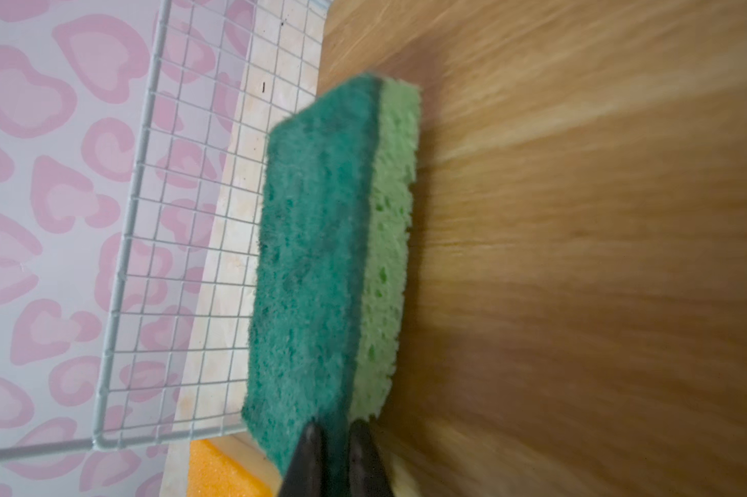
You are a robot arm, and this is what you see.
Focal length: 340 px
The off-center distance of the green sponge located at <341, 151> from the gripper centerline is 0.4 cm to the right.
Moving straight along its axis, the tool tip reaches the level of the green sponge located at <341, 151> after 3.8 cm.
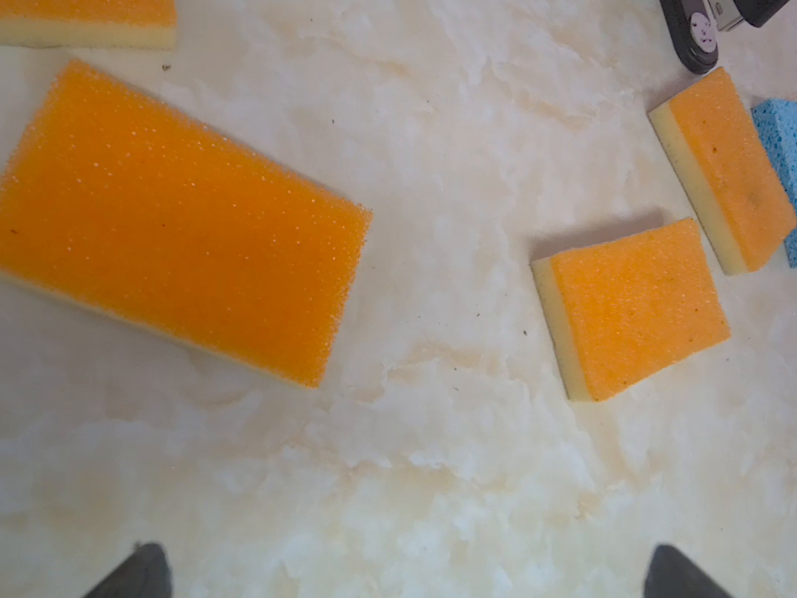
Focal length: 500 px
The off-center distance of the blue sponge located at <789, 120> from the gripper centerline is 30.0 cm to the right.
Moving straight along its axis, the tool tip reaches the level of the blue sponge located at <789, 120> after 32.7 cm.
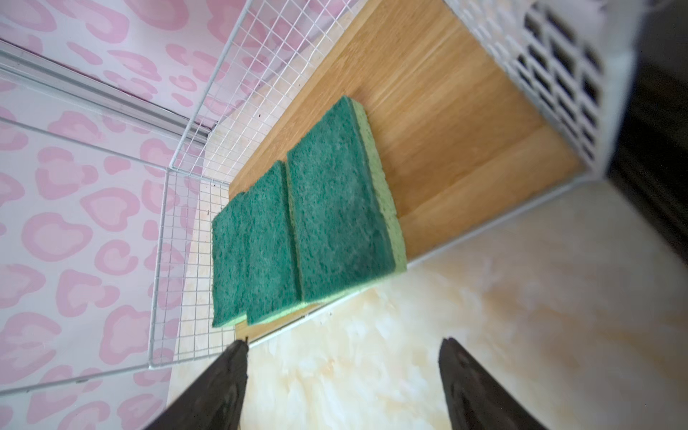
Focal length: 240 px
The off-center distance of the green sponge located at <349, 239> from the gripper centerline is 0.6 cm to the right.
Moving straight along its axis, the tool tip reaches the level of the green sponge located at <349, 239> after 5.8 cm.
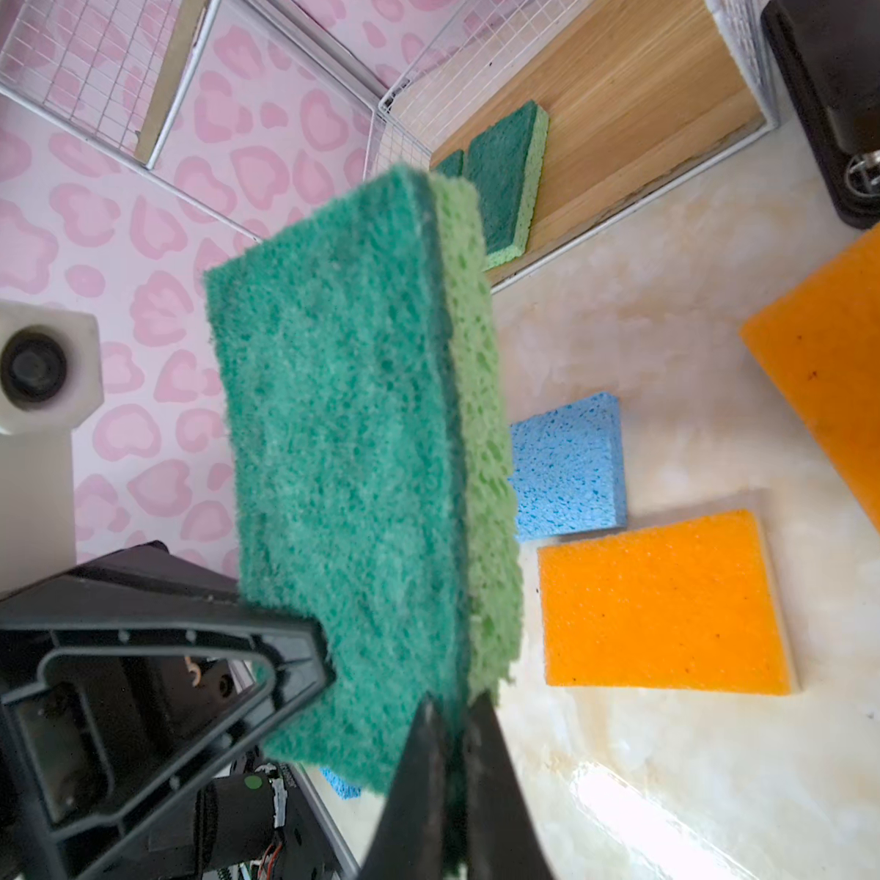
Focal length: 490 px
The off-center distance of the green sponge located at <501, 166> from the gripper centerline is 4.4 cm to the right.
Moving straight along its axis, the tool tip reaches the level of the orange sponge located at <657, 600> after 11.4 cm.
